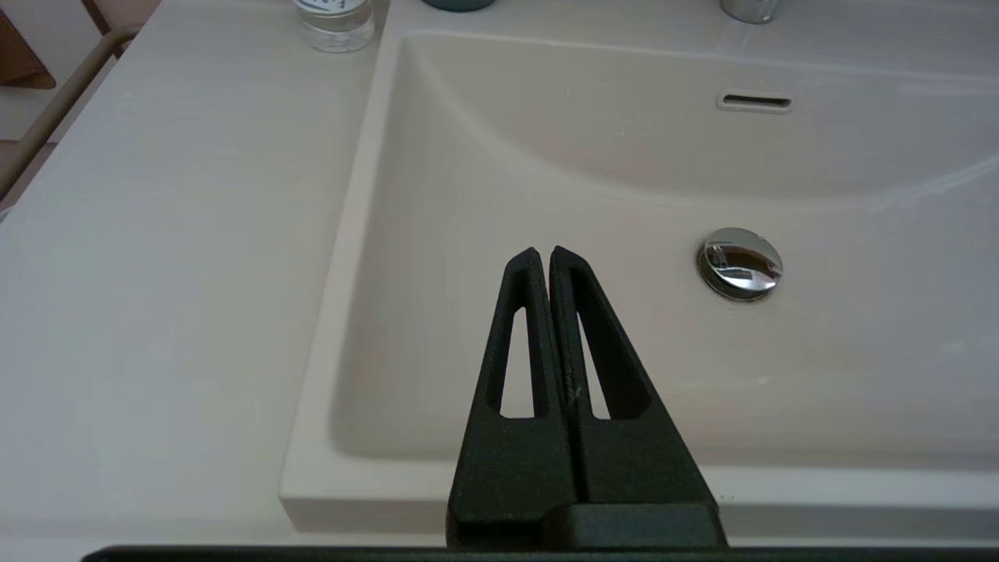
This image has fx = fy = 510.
Question: the drain plug, width
Use mm.
Answer: 64

Question: how far away is the drain plug from the camera in this shot
Use mm.
Answer: 399

